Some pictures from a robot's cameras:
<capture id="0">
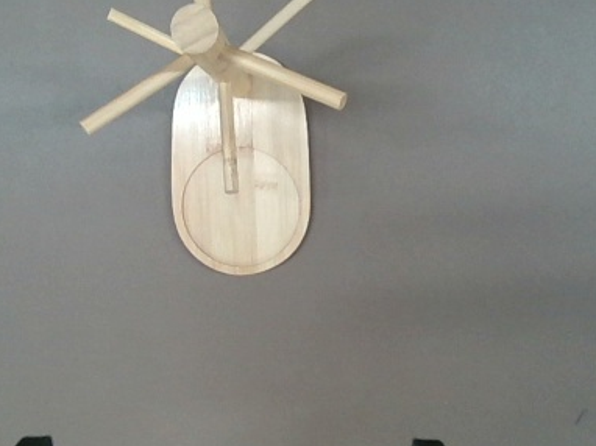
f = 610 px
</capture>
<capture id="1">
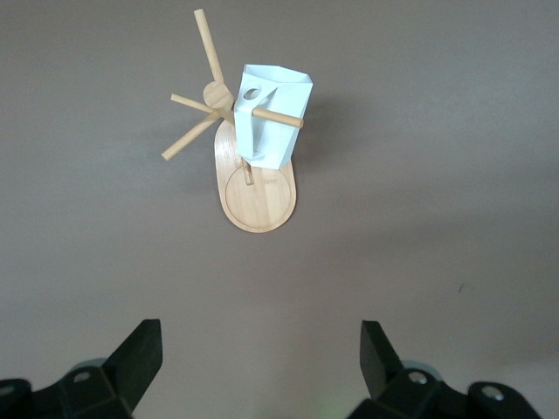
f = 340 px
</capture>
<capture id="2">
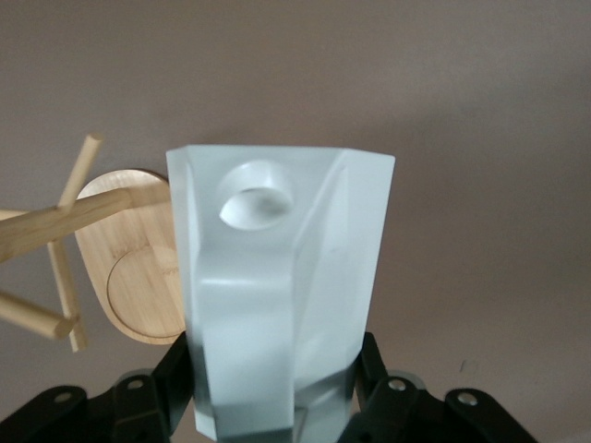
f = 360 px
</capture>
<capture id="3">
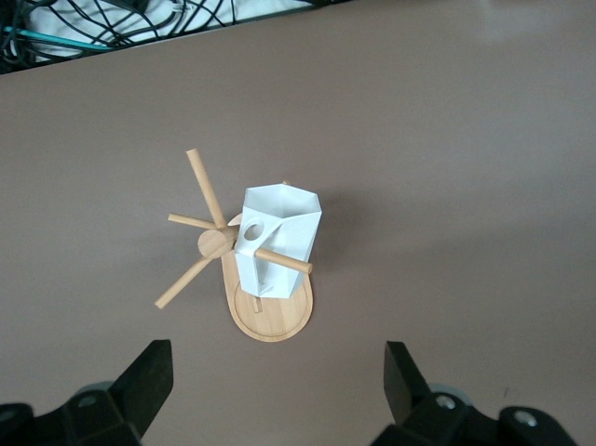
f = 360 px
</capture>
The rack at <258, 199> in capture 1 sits 61 centimetres from the camera.
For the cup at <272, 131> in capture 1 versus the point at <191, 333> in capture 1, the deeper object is the point at <191, 333> in capture 1.
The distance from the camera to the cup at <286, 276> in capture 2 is 8 centimetres.
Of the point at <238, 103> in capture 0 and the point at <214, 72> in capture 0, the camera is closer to the point at <214, 72> in capture 0.
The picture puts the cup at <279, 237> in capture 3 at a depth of 34 centimetres.
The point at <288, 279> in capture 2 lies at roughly 8 centimetres from the camera.
